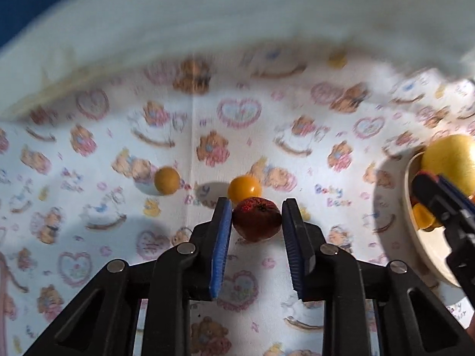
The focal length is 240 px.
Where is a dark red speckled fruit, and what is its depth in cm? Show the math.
Location: (256, 217)
Endpoints: (236, 230), (277, 207)
Apparent size = sqrt((277 - 236)^2 + (230 - 207)^2) = 47 px
True size ≈ 2.5 cm
Distance from the camera = focal length * true size / apparent size = 240 * 2.5 / 47 = 12.8 cm
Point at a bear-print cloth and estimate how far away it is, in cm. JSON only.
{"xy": [56, 188], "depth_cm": 17.1}
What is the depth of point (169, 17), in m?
0.08
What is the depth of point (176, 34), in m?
0.09
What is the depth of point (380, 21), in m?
0.06
